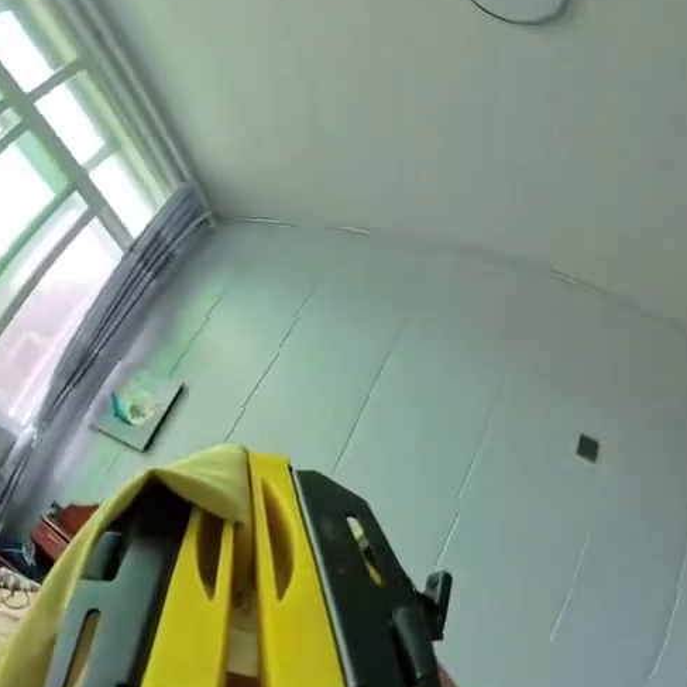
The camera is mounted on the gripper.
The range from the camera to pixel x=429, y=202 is 3.1 metres.
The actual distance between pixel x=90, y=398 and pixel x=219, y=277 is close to 1.6 metres.
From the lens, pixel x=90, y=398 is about 2.9 metres away.
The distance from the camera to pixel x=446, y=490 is 2.1 metres.
